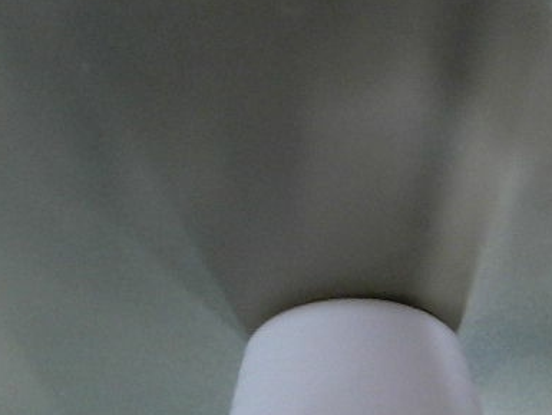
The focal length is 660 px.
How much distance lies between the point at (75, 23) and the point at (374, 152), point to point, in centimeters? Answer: 5.5 centimeters
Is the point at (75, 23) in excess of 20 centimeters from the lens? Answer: no
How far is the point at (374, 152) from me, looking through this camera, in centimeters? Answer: 11.9 centimeters
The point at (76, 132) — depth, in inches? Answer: 4.7 inches
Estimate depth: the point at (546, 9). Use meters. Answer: 0.092 meters
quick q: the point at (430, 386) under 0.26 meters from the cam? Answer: yes
